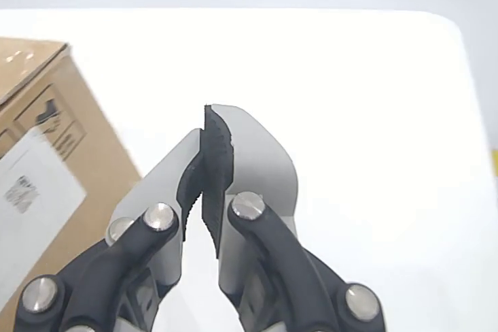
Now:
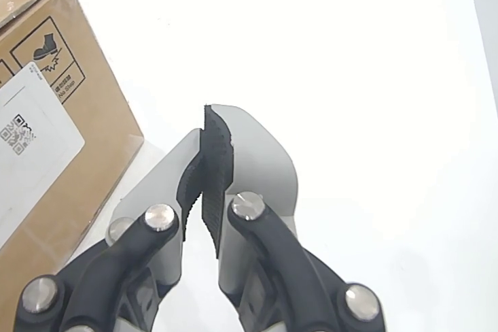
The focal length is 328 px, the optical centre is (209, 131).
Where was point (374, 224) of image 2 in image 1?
[368, 265]
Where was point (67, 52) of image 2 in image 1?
[68, 114]
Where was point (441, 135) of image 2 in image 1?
[433, 171]
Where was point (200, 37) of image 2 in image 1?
[197, 79]
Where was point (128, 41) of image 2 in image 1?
[128, 85]
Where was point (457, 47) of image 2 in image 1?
[445, 80]
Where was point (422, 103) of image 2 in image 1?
[413, 138]
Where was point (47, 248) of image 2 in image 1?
hidden
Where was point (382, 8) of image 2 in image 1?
[370, 44]
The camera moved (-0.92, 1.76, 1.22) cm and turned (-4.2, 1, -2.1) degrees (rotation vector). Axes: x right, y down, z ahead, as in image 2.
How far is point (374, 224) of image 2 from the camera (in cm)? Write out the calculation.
In image 1: (368, 265)
Lens distortion: too large to triangulate
Depth: about 23.4 cm
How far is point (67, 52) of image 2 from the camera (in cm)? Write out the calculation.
In image 1: (68, 114)
Lens distortion: small
Without the rotation = (68, 114) rotated by (4.2, -1, 2.1) degrees = (61, 84)
Disparity in y = 84 - 52 = 32 px
Pixels from centre = 84 - 131 = -47 px
Depth = (focal length * move down - pixels from centre * move ahead) / disparity = (328 * 1.76 - (-47) * 1.22) / 32 = (577.28 - (-57.34)) / 32 = 634.62 / 32 = 19.8 cm
